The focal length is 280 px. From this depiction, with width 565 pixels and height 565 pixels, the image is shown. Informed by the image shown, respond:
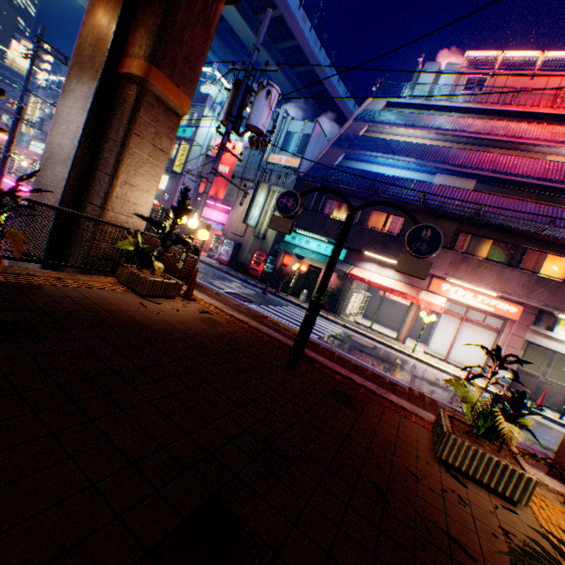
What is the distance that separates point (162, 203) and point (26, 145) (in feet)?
120

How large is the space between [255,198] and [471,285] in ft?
48.6

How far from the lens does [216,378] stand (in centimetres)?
388

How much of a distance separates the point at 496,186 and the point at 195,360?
1912 centimetres

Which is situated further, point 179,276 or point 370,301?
point 370,301

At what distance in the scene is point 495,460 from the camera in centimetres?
360

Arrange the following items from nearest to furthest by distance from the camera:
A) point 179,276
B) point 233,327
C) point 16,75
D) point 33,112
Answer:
point 233,327 → point 179,276 → point 33,112 → point 16,75

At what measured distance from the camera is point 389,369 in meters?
9.89

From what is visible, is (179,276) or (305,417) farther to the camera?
(179,276)

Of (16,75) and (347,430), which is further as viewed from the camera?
(16,75)

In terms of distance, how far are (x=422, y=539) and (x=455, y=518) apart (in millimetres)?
734

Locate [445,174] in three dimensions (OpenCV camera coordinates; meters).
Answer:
(9.95, -6.60, 17.25)

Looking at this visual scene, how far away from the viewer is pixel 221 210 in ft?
82.2

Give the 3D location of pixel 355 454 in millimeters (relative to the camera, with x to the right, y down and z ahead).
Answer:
(864, 2037, 3352)

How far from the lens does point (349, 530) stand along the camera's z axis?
228cm

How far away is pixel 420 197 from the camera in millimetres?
15180

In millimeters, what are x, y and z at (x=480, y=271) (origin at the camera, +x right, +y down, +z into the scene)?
(9411, -524, 13414)

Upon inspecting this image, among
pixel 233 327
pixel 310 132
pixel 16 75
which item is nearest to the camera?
pixel 233 327

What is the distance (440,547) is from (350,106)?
48104mm

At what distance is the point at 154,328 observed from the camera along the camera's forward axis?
4.73 meters

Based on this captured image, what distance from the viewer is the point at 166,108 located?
7.19 meters

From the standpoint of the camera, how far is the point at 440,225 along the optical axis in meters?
15.5

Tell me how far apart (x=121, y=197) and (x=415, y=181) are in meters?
15.1
